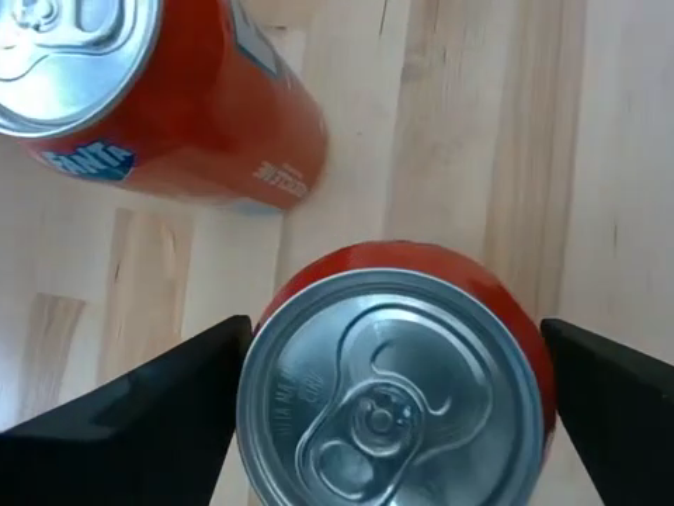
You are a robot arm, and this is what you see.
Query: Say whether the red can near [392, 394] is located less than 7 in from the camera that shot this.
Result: yes
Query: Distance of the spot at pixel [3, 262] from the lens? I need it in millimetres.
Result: I'd say 236 mm.
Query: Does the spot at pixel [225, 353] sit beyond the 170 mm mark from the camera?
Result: no
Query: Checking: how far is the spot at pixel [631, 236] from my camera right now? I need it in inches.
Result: Estimated at 7.0 in.
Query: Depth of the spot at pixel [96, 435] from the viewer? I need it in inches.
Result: Its depth is about 2.2 in.
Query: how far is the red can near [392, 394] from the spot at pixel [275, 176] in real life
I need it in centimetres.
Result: About 10.0 cm.
